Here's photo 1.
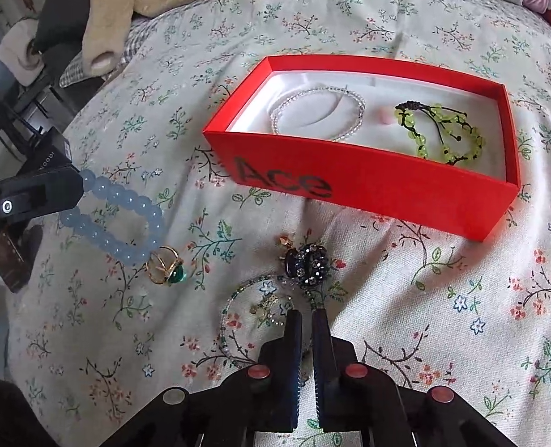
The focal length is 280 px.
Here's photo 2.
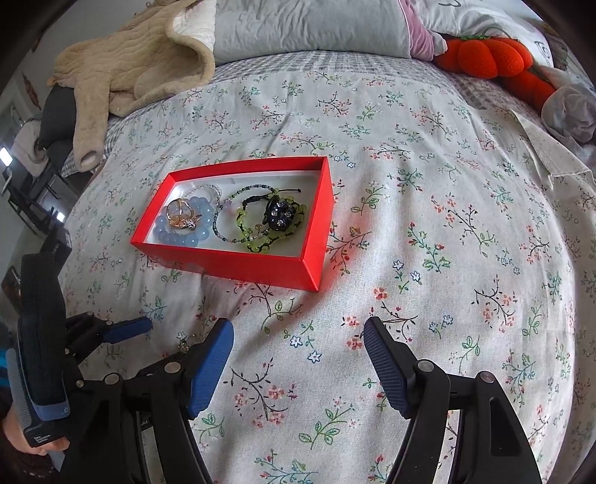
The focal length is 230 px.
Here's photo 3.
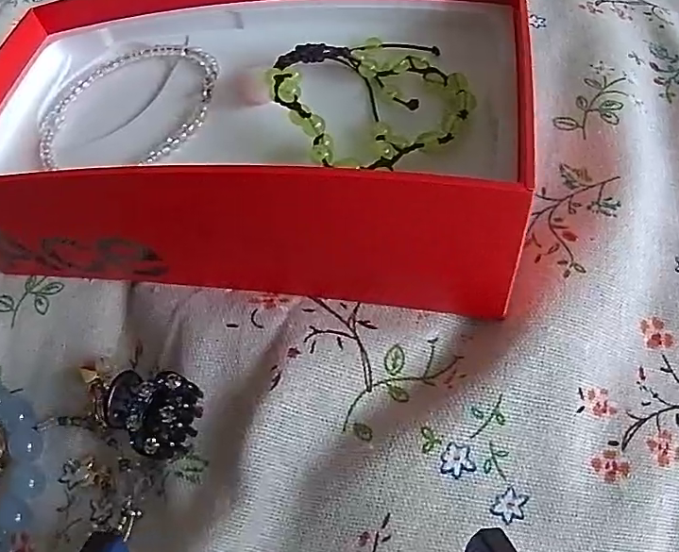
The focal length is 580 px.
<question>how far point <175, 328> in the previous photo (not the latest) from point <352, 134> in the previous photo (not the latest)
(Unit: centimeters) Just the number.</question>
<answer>32.1</answer>
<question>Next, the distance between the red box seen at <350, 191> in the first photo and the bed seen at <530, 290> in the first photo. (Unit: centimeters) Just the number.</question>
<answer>13.2</answer>
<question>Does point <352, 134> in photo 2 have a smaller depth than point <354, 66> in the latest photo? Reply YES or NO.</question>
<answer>NO</answer>
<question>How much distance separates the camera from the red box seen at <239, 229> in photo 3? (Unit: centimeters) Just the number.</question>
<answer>14.4</answer>
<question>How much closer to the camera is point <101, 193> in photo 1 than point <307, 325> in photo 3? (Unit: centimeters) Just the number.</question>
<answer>3.7</answer>
